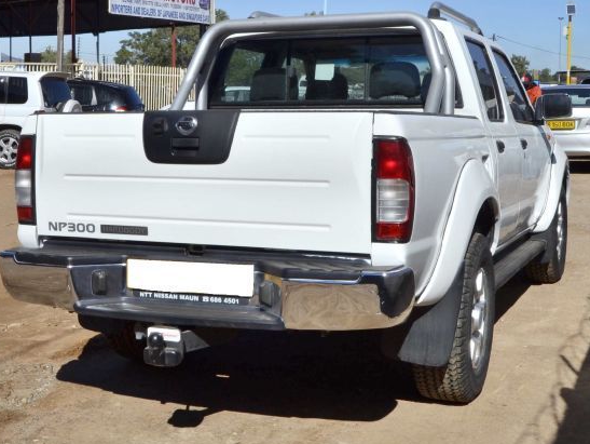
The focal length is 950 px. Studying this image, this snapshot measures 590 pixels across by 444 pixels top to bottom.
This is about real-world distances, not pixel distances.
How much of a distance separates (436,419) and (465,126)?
140 cm

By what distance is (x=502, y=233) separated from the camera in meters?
5.40

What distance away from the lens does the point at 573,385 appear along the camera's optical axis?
16.1 ft

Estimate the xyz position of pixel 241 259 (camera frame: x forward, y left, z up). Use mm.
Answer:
(3913, 222, -155)

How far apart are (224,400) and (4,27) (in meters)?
33.0

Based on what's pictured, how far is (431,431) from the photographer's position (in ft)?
14.0

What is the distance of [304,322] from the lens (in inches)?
147

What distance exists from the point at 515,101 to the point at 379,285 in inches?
124

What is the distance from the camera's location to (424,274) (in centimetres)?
393

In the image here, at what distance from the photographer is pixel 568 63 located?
3345 centimetres

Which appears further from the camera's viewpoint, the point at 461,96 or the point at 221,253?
the point at 461,96

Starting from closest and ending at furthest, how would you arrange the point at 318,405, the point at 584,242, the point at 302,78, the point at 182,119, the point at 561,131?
1. the point at 182,119
2. the point at 318,405
3. the point at 302,78
4. the point at 584,242
5. the point at 561,131

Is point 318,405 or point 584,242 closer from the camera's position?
point 318,405

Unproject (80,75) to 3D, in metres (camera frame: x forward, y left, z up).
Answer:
(23.67, 5.37, 3.67)

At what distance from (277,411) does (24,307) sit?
107 inches

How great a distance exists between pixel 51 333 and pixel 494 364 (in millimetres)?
2743

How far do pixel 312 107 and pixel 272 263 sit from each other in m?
1.91

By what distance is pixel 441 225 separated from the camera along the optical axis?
4.08 m

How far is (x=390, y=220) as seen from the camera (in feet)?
12.1

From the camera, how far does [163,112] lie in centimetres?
408

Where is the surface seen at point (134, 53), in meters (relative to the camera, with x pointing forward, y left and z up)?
(63.80, 10.85, 11.36)

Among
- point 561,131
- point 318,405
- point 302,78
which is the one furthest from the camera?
point 561,131

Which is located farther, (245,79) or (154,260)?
(245,79)
